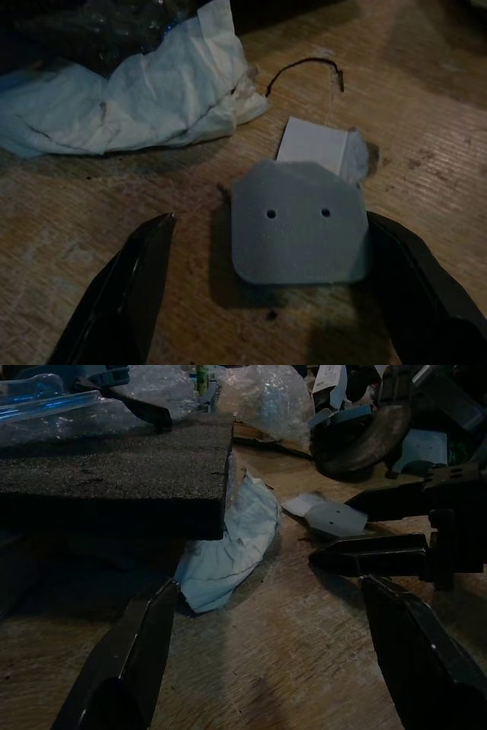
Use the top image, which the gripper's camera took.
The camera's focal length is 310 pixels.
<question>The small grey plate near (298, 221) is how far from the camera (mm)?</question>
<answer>96 millimeters.</answer>
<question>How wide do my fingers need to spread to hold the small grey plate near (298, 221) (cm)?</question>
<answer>4.2 centimeters.</answer>
